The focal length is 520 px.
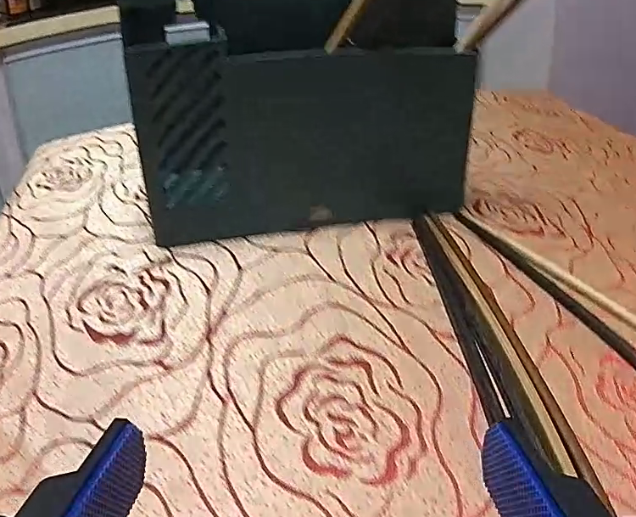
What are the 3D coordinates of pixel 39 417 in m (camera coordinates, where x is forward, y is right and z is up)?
(0.204, -0.125, -0.070)

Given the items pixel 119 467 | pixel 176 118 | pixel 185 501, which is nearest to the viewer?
pixel 119 467

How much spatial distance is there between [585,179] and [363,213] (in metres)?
0.222

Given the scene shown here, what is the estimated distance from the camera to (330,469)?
0.608 feet

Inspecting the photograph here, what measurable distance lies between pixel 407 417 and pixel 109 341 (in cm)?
15.0

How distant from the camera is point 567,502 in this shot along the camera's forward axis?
77 millimetres

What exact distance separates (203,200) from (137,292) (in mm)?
68

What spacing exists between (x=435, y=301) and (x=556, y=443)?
0.348 feet

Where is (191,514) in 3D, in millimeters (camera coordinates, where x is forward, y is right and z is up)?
(167, -45, -91)

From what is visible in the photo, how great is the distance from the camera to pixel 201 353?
0.790ft

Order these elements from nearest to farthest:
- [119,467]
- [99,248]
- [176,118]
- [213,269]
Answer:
1. [119,467]
2. [176,118]
3. [213,269]
4. [99,248]

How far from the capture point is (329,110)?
0.294 m

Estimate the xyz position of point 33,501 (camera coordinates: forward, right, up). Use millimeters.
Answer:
(75, -51, -42)

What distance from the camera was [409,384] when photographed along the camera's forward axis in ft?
0.727

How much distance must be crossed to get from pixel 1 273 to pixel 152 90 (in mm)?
160

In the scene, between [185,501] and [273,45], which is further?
[273,45]

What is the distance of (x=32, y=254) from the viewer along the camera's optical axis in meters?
0.322

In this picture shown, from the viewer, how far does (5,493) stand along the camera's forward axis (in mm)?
167

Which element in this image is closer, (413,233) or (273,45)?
(273,45)

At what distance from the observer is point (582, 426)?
0.196m

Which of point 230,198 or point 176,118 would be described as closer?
point 176,118

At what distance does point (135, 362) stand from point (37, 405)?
5.2 centimetres

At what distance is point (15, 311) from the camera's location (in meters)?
0.268
